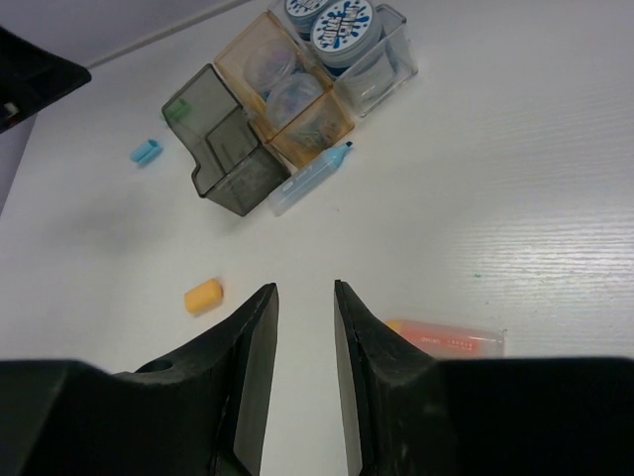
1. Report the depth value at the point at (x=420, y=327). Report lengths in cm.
Around 30 centimeters.
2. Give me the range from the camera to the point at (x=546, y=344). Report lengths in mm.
Around 263 millimeters.
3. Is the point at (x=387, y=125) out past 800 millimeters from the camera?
Nope.
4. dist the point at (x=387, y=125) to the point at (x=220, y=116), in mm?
Around 226 millimeters.
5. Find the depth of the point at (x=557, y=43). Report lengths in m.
Around 0.33 meters.
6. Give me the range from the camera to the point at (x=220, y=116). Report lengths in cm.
Around 49 centimeters.
